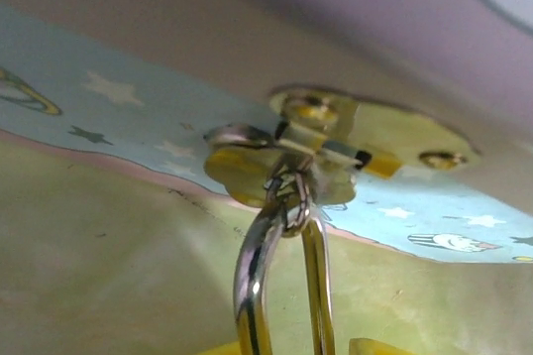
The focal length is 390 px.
[INFO] wrist-cam gripper alignment to the metal hasp at 286,216 (centimetres; count left and up as positive): [+0, +4]
[INFO] depth of the metal hasp at 286,216 (centimetres): 7
